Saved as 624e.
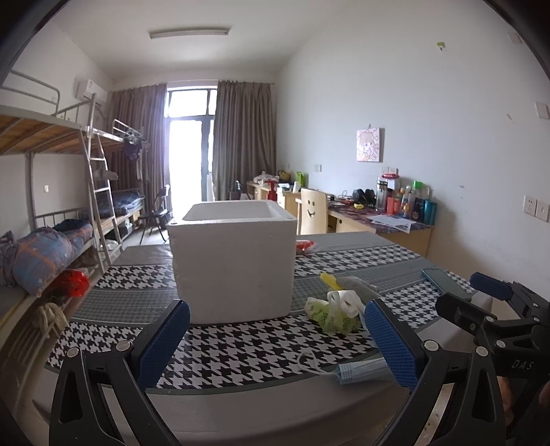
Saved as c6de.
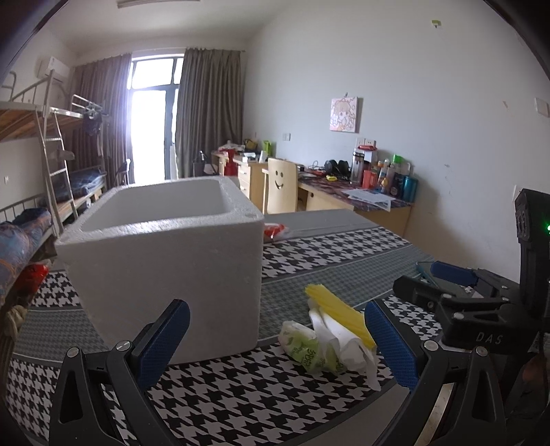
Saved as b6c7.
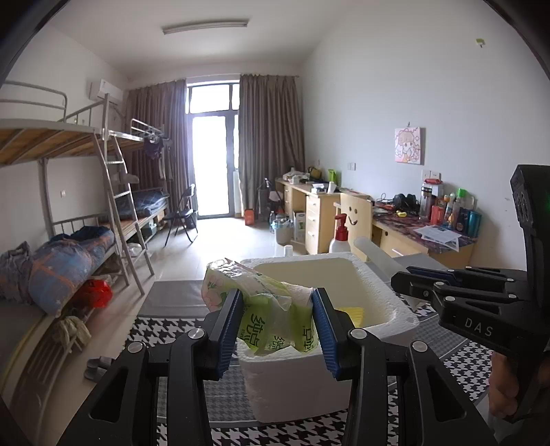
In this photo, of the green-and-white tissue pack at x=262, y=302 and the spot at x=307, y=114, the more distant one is the spot at x=307, y=114.
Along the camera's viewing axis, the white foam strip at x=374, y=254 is 21 cm out.
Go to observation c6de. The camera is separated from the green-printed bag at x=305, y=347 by 20 cm.
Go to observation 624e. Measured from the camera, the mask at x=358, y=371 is 18 cm away.
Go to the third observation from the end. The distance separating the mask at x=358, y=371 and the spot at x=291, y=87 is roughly 371 cm.
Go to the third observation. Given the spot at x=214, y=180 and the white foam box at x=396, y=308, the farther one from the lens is the spot at x=214, y=180.
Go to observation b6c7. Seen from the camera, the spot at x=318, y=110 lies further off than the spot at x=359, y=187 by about 68 cm.
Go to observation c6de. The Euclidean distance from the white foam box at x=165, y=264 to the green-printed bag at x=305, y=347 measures 16 cm.
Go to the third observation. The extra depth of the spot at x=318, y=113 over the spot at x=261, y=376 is 267 cm.
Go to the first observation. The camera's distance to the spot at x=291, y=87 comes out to 281 cm.
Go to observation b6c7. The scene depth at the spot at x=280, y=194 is 334 cm.
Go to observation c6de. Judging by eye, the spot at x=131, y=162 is 287 cm from the camera.
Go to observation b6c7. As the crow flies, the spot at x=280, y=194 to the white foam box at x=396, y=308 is 326 cm.
